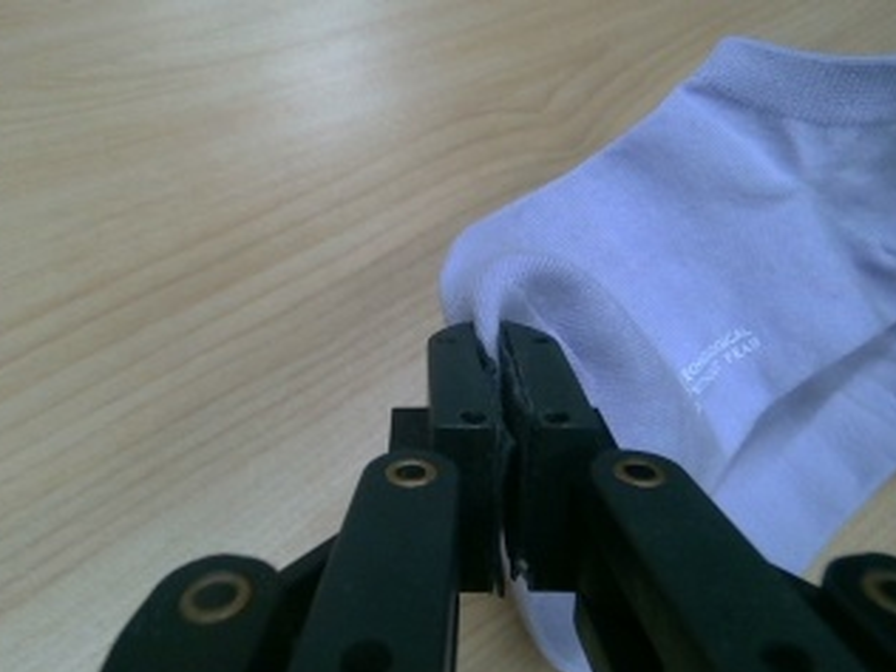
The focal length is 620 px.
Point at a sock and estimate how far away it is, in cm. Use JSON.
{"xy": [738, 245], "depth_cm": 16.2}
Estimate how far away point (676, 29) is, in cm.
31.3
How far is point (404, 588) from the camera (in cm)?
5.5
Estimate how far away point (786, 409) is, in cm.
18.8
